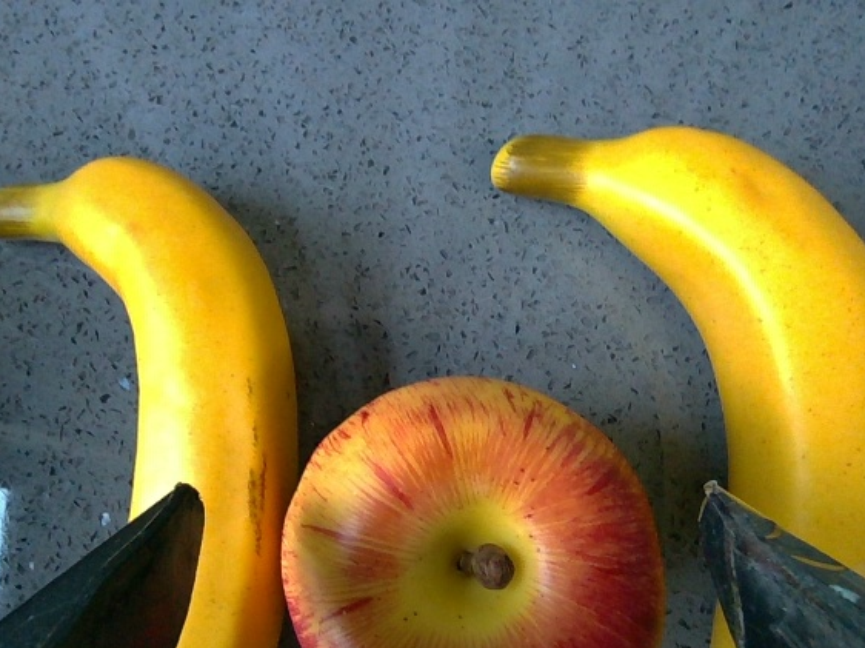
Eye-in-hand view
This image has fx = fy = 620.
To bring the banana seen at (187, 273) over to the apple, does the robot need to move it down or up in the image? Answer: Down
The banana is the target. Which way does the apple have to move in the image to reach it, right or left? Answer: Left
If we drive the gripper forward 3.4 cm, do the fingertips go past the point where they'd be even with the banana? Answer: No
